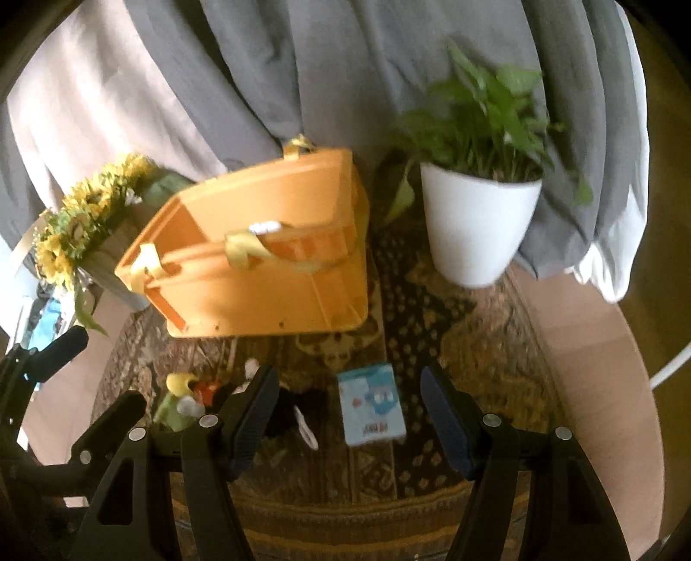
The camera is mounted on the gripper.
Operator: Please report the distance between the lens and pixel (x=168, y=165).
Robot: Around 34.1 centimetres.
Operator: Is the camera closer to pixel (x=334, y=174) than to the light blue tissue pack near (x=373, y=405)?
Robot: no
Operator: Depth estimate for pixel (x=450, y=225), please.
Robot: Close to 26.0 centimetres.
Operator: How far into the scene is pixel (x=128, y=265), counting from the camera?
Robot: Depth: 24.4 centimetres.
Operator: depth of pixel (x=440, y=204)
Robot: Roughly 24.7 centimetres from the viewpoint.
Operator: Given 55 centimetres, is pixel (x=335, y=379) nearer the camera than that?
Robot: yes
